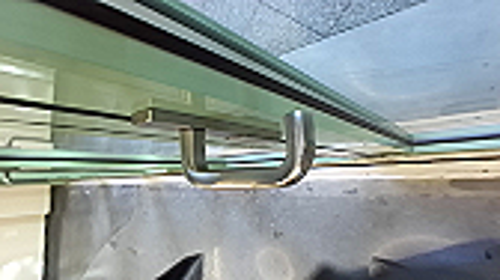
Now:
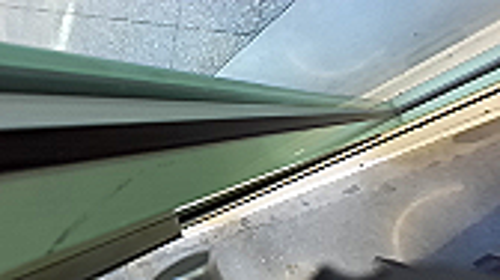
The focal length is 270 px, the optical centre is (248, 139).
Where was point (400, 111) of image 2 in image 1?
[413, 144]
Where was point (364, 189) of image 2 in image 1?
[362, 194]
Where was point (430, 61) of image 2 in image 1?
[461, 116]
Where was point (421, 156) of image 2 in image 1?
[418, 185]
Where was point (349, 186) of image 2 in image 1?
[350, 188]
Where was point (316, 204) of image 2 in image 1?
[318, 192]
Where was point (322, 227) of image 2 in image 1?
[316, 212]
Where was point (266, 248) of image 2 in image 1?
[263, 212]
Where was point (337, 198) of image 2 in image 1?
[337, 194]
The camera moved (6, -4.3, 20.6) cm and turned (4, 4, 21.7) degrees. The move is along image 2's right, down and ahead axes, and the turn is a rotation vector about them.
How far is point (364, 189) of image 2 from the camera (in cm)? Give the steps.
Match in image 1: (362, 194)
Lens distortion: small
With the camera's turn undone = (362, 194) rotated by (-4, -4, -21.7) degrees = (357, 170)
Disparity in y = 170 - 189 = -19 px
Pixels from centre = 170 - 139 = 31 px
Depth = (focal length * move down - pixels from centre * move ahead) / disparity = (270 * (-4.3) - 31 * 20.6) / (-19) = (-1161 - 638.6) / (-19) = -1799.6 / (-19) = 94.7 cm
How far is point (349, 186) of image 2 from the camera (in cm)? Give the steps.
Match in image 1: (350, 188)
Lens distortion: small
With the camera's turn undone = (350, 188) rotated by (-4, -4, -21.7) degrees = (344, 168)
Disparity in y = 168 - 186 = -18 px
Pixels from centre = 168 - 139 = 29 px
Depth = (focal length * move down - pixels from centre * move ahead) / disparity = (270 * (-4.3) - 29 * 20.6) / (-18) = (-1161 - 597.4) / (-18) = -1758.4 / (-18) = 97.7 cm
